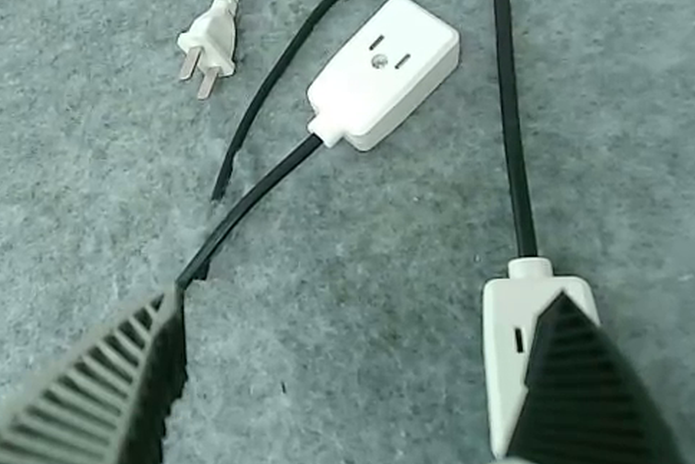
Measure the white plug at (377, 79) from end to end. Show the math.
Physical size ~ 5.7 cm
Edges: (321, 137), (436, 19)
Size in pixels = sqrt((436 - 321)**2 + (137 - 19)**2) = 165 px
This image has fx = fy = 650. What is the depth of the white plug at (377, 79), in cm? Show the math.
Distance from the camera = focal length * physical size / size in pixels = 650 * 5.7 / 165 = 22.5 cm
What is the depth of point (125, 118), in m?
0.27
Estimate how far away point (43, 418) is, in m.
0.09
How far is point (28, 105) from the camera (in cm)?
29.2
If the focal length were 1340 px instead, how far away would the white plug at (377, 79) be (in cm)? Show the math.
Distance from the camera = focal length * physical size / size in pixels = 1340 * 5.7 / 165 = 46.3 cm
